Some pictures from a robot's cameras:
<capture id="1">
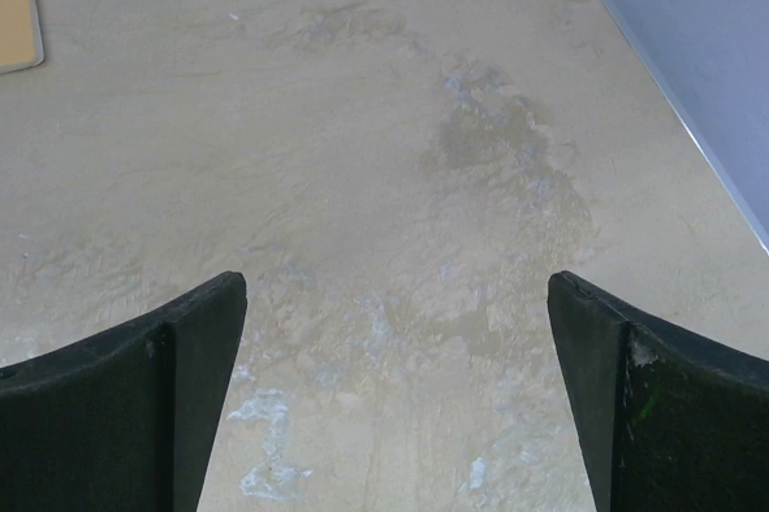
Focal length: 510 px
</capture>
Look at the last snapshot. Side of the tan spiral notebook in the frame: left.
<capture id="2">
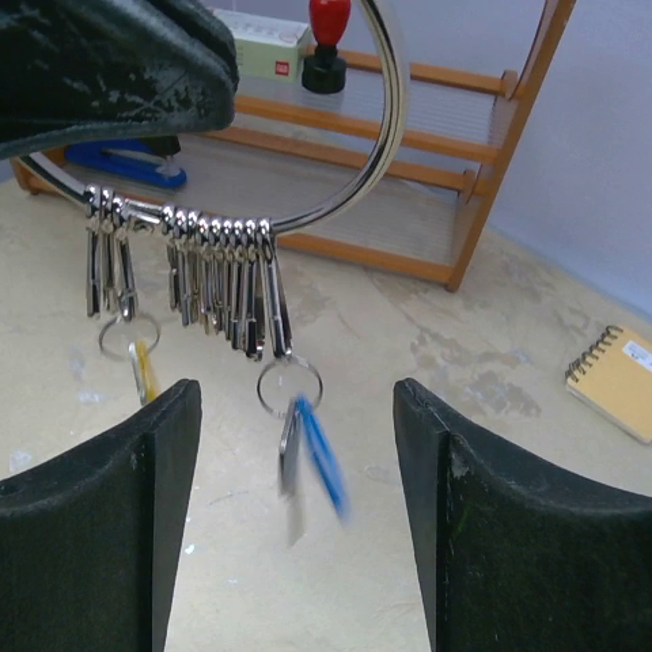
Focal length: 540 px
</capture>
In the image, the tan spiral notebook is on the right.
